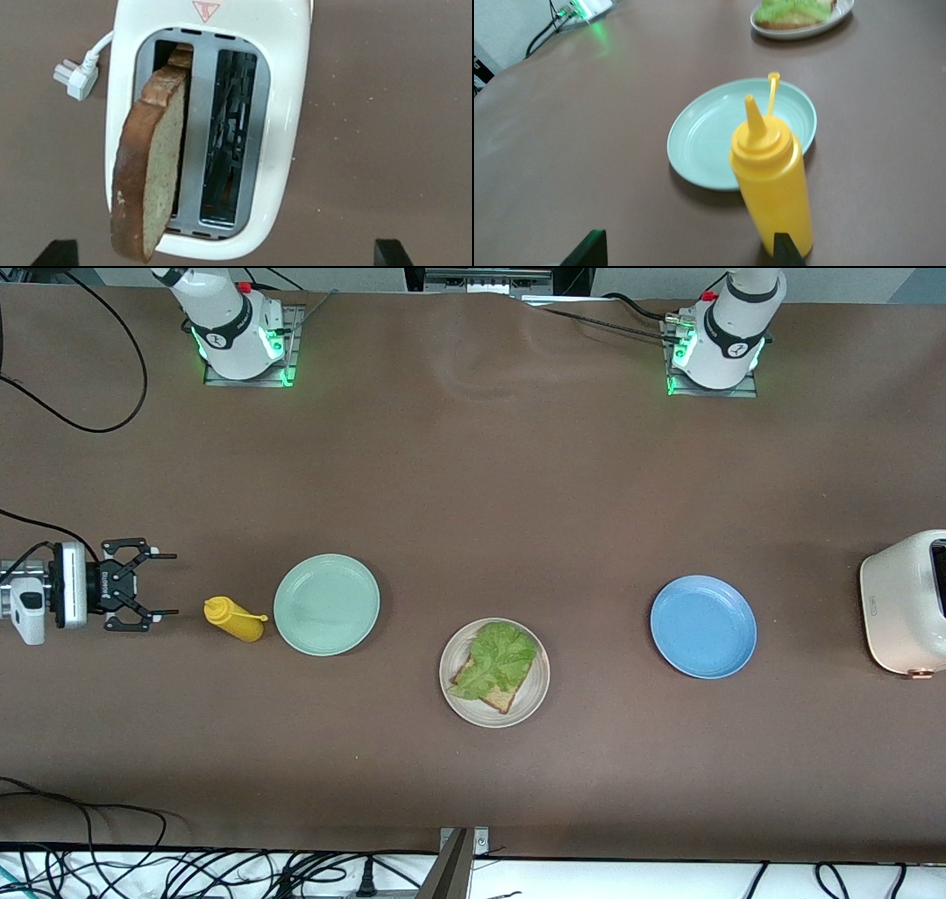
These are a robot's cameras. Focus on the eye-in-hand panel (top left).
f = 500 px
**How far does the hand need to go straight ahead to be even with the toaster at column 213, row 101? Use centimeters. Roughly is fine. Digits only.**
17

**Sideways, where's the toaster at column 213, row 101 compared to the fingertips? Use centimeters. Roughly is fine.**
left: 2

